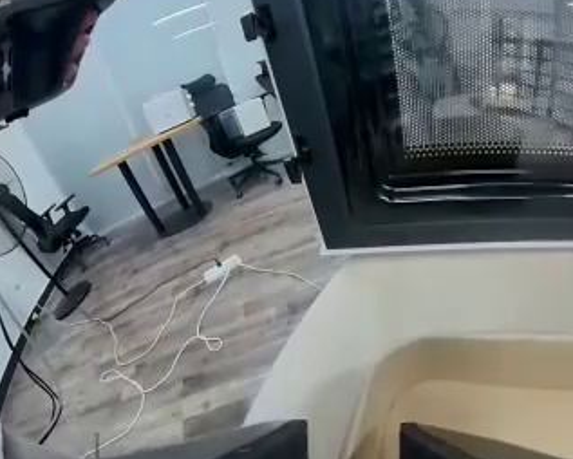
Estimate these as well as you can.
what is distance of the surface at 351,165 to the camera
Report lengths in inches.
7
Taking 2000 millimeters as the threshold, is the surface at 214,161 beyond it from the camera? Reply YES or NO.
YES
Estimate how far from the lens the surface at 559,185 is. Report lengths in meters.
0.14
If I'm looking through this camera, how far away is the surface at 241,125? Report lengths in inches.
100
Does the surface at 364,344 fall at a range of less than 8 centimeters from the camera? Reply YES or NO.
NO
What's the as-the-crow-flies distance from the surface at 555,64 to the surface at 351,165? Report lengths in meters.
0.14
